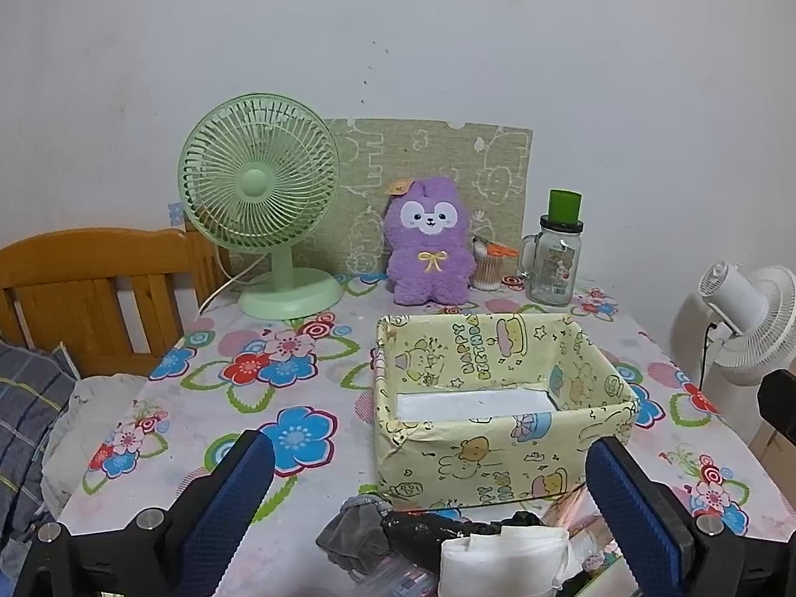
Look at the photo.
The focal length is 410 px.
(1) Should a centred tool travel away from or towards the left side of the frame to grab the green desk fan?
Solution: towards
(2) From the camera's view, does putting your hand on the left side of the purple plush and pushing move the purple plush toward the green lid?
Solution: yes
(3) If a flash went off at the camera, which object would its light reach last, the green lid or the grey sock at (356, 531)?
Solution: the green lid
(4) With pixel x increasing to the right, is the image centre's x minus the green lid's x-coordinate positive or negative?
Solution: negative
